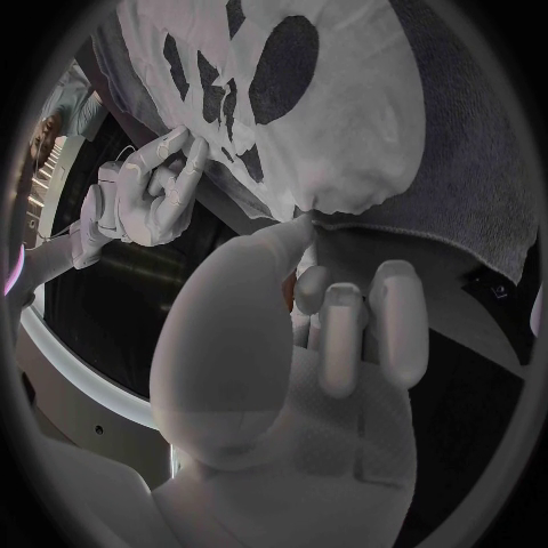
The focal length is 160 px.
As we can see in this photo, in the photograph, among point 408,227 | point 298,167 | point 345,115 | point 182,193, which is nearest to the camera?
point 345,115

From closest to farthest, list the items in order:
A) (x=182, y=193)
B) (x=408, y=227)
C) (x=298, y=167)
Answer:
(x=408, y=227) → (x=298, y=167) → (x=182, y=193)

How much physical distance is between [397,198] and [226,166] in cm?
16.6

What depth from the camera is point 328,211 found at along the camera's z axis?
0.12 meters

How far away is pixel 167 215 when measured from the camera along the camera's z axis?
0.452 feet

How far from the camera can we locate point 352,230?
4.98 inches

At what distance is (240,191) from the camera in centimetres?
19.9

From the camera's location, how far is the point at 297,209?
0.487 ft

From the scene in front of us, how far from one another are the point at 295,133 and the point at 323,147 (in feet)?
0.06

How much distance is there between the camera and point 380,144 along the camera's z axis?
5.0cm

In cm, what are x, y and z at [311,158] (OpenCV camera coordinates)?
(2.2, -5.9, 8.5)

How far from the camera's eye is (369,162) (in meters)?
0.06

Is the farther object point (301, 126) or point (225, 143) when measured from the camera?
point (225, 143)

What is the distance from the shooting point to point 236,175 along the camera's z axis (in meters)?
0.16

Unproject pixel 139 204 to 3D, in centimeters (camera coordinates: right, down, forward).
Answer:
(-17.0, -7.1, 14.3)

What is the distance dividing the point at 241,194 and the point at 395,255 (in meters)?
0.20

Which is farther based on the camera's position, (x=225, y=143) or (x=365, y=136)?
(x=225, y=143)

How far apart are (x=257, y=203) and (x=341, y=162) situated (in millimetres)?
149

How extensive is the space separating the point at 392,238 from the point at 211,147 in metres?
0.18

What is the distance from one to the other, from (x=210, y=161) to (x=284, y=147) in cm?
12.4

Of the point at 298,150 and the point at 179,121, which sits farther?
the point at 179,121

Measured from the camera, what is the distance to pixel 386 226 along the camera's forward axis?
0.09m

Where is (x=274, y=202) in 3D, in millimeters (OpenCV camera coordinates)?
(-1, -62, 159)
